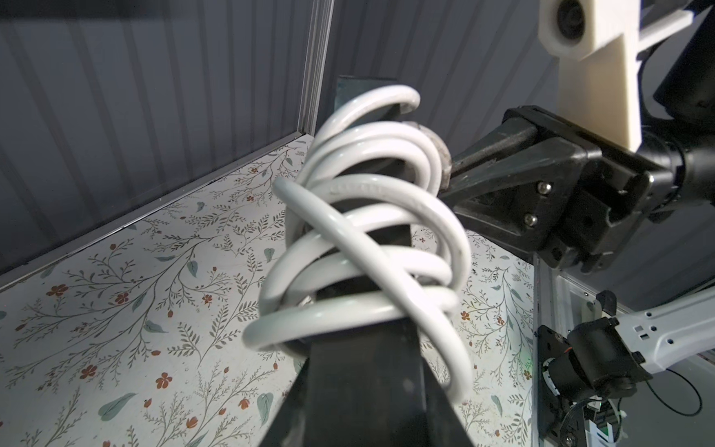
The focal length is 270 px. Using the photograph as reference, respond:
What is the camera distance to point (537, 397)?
0.454 m

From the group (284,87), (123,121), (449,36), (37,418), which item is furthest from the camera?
(284,87)

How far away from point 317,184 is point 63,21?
0.452 metres

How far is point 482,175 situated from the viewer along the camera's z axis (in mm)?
150

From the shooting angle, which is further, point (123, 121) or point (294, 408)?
point (123, 121)

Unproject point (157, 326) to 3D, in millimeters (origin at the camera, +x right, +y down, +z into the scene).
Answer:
(-270, 129, 381)

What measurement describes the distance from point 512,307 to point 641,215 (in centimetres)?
49.9

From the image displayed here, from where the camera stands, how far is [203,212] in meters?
0.525

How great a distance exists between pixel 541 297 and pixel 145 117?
32.88 inches

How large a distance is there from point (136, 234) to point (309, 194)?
0.523 meters

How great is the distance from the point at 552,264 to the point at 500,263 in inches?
21.13

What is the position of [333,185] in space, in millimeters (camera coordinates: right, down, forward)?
(-7, -11, 80)

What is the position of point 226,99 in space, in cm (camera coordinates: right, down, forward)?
(-26.8, -23.8, 56.2)

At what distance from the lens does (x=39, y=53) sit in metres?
0.316

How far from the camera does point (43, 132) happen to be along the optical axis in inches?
13.91

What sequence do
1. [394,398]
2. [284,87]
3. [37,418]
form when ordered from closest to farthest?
[394,398] → [37,418] → [284,87]

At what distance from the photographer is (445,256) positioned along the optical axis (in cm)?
8.6

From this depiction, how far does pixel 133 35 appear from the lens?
37.9 centimetres

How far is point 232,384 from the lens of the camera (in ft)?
1.180

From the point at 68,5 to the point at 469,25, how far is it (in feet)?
2.012

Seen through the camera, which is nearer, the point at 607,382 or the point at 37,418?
the point at 37,418

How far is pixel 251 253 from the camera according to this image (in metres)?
0.493

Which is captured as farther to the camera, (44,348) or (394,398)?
(44,348)
